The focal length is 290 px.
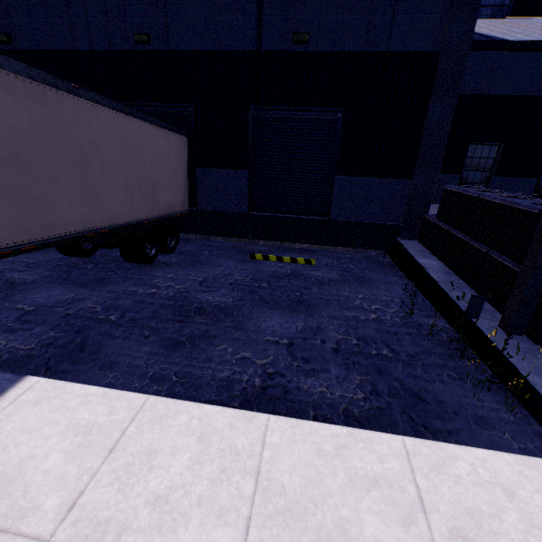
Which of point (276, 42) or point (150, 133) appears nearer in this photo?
point (150, 133)

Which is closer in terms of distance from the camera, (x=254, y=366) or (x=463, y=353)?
(x=254, y=366)

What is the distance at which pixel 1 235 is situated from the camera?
4316mm

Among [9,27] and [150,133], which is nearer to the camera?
[150,133]

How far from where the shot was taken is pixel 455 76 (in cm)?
831

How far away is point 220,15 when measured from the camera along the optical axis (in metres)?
8.75

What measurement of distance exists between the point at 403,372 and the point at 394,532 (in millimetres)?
2711

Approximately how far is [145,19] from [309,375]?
11459 millimetres

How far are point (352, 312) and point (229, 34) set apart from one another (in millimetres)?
9069

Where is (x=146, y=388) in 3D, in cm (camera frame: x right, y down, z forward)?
(-163, 154, 380)

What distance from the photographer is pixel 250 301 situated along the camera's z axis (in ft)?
21.6

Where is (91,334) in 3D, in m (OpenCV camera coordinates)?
(-3.04, 1.08, 4.92)

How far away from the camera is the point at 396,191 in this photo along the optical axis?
32.3 feet

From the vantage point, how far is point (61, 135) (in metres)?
5.16

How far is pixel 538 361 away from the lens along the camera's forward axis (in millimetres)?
4234

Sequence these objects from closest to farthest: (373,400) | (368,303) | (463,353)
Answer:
(373,400) < (463,353) < (368,303)

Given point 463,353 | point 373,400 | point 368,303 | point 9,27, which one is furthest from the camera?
point 9,27

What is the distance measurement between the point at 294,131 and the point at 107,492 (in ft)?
33.2

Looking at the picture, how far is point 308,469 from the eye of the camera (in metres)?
2.39

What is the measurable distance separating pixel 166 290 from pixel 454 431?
5.97m

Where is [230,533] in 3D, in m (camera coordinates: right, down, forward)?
(-0.28, 1.77, 1.96)

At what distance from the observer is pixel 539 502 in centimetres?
224

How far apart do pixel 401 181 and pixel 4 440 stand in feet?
35.2
